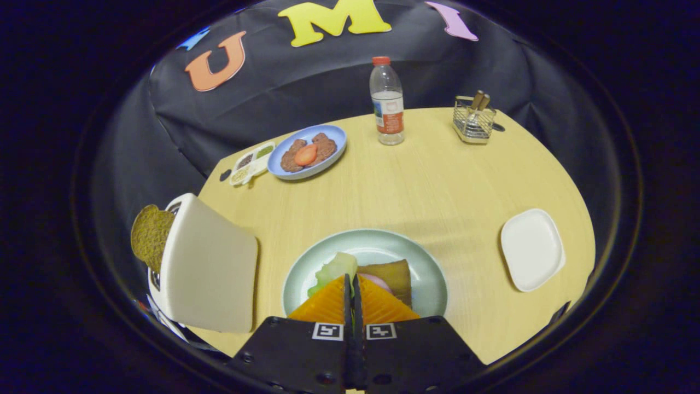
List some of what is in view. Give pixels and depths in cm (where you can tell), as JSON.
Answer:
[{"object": "green plate", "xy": [429, 262], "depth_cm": 18.5}, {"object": "white tray", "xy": [531, 248]}, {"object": "bread", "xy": [395, 273], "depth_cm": 18.3}, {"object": "toaster", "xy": [205, 268]}]

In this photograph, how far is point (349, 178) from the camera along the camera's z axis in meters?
0.34

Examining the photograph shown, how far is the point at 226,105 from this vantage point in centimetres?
46.6

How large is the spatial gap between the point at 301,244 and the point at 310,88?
2.008 ft

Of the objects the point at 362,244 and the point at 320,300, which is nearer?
the point at 320,300

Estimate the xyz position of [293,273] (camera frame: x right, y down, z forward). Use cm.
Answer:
(-8.3, 11.2, 20.6)

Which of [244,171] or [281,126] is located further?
[281,126]

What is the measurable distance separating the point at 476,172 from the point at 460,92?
1.812ft

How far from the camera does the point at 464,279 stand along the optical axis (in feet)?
0.58

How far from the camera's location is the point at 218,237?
18.0 centimetres

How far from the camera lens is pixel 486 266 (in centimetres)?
17.6

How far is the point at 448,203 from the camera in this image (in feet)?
0.84

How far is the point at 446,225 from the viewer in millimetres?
234

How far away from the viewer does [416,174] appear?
1.028 feet

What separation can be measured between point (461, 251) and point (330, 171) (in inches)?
11.86

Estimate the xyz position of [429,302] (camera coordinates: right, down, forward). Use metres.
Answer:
(0.088, 0.139, 0.161)

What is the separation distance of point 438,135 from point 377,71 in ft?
0.80

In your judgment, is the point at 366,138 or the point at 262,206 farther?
the point at 366,138
